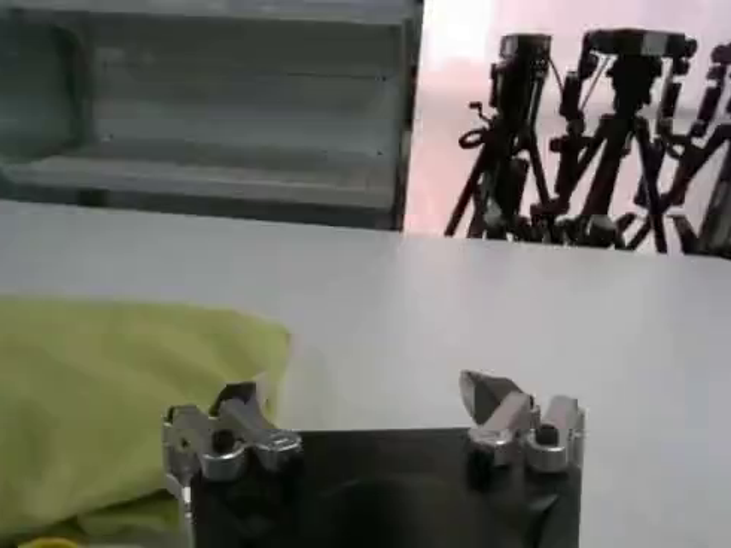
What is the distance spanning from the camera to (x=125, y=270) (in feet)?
1.610

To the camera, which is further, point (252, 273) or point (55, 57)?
point (55, 57)

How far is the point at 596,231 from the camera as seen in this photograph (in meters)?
1.205

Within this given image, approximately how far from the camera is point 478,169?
4.208ft

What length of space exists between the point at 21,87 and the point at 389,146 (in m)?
0.930

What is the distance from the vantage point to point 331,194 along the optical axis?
43.00 inches

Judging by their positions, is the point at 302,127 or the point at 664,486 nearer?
the point at 664,486

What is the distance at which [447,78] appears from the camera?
141.6cm

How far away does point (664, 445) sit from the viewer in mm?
302

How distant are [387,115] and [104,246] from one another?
38.34 inches

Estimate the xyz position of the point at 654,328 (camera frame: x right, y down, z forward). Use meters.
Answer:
(0.261, 0.049, 0.446)

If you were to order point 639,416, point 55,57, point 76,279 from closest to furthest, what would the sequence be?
point 639,416 < point 76,279 < point 55,57

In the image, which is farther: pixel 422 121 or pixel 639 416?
pixel 422 121

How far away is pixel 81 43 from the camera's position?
4.397 ft

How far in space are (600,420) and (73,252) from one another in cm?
52.9

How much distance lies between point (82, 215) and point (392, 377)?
0.512 metres

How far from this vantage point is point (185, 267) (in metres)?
0.506

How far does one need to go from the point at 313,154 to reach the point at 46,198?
725mm

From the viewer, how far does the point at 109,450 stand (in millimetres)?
241

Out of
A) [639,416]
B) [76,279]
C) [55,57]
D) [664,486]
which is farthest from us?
[55,57]

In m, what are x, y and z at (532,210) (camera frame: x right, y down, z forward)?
(0.402, -0.152, 1.198)

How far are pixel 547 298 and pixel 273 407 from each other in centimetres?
30.6

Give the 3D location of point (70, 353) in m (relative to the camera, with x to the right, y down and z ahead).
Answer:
(-0.187, 0.051, 0.307)
